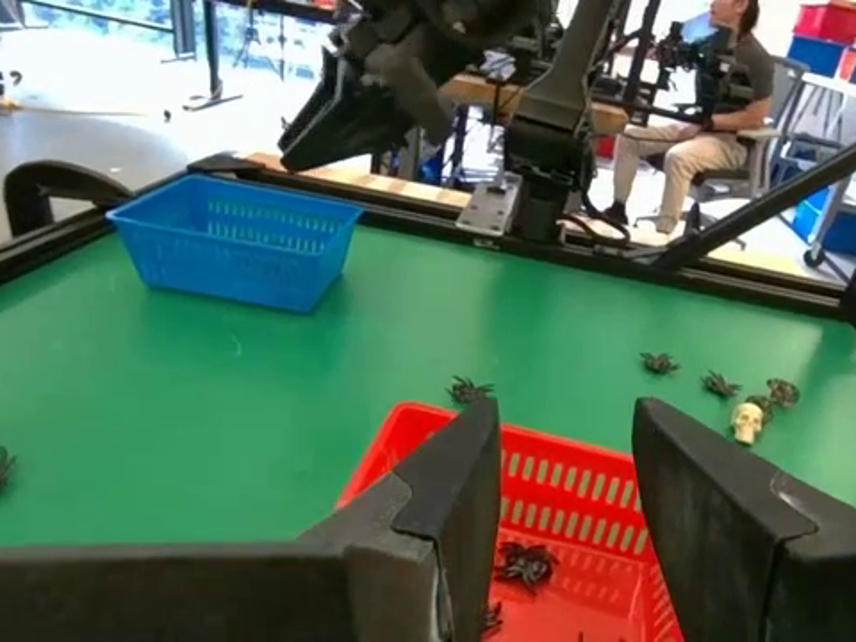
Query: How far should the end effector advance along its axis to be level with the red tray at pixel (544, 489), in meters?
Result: 0.144 m
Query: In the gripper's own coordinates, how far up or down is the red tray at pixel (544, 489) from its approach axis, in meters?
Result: down: 0.118 m
